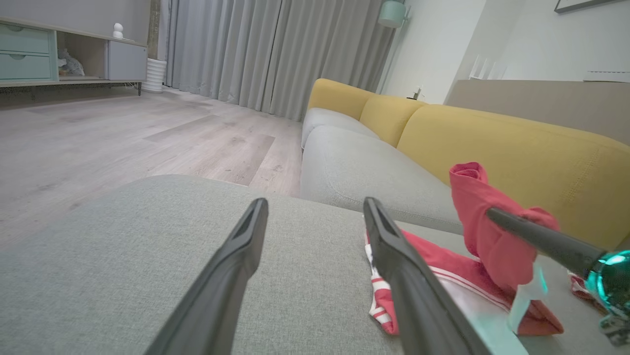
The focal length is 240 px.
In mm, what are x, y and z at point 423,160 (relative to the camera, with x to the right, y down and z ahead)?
(587, -148, 1293)

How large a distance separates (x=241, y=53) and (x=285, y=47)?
60.2 centimetres

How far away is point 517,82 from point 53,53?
268.7 cm

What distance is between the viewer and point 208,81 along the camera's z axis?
3.346 m

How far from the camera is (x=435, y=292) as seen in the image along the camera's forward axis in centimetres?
6.2

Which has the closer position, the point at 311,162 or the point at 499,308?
the point at 499,308

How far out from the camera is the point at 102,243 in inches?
9.39

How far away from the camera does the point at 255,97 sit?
136.76 inches

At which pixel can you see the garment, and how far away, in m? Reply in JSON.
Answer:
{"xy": [467, 297], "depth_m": 0.260}

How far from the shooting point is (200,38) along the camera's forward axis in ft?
10.266

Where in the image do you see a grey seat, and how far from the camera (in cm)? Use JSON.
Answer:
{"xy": [363, 172], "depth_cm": 74.7}

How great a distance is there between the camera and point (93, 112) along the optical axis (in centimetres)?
161.1

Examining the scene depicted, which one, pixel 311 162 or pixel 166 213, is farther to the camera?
pixel 311 162

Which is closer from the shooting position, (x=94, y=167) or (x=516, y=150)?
(x=516, y=150)

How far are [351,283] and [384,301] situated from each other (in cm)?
4.0

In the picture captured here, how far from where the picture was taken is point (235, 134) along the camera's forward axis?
2.040 metres

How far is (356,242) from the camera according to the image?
0.344 metres

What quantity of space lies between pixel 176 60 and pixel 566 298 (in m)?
4.120

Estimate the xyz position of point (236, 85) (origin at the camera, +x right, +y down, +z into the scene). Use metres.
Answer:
(-1.107, -1.455, 3.394)
